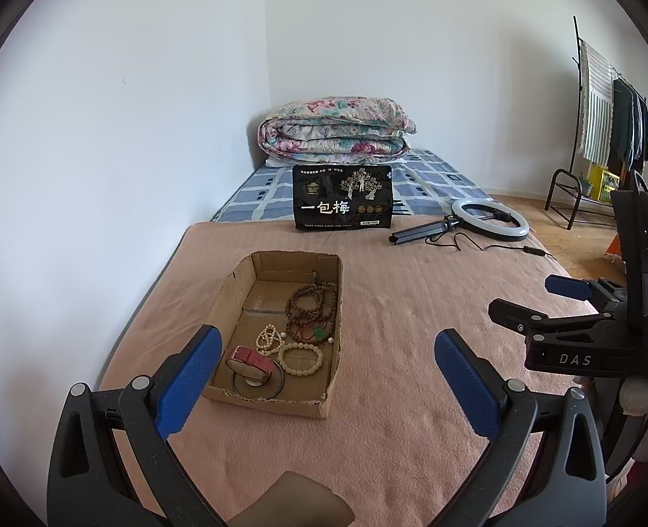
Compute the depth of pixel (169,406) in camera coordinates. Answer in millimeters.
Maybe 63 mm.
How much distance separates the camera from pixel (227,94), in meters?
Estimated at 0.788 m.
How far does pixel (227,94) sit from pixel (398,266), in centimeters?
~88.1 cm
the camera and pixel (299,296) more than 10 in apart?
yep
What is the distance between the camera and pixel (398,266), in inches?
It's about 19.7 in away.
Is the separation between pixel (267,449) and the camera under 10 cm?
nope
